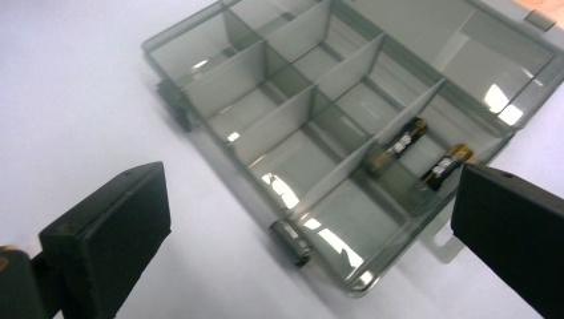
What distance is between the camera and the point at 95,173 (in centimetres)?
19.7

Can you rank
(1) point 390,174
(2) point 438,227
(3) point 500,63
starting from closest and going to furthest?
1. (2) point 438,227
2. (1) point 390,174
3. (3) point 500,63

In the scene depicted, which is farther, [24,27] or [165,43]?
[24,27]

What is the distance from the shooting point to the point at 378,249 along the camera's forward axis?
0.174m

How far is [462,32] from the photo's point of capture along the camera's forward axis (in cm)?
24.4

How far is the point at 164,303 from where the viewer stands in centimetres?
16.5

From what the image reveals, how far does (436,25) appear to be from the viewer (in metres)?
0.247

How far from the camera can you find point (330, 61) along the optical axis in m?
0.233

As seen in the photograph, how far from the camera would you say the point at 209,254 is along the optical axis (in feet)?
0.576

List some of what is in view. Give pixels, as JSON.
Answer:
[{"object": "box", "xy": [286, 100]}]

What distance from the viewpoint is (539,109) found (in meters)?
0.205

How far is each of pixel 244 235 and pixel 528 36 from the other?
0.279m

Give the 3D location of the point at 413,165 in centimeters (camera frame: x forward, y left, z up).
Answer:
(19.5, -8.9, -0.4)

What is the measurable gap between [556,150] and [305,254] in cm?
19.6

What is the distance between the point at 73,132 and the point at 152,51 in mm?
87

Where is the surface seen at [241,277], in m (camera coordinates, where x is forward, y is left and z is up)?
(0.171, 0.024, -0.070)

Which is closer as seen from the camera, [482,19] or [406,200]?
[406,200]

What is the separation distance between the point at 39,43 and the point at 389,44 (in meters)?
0.282
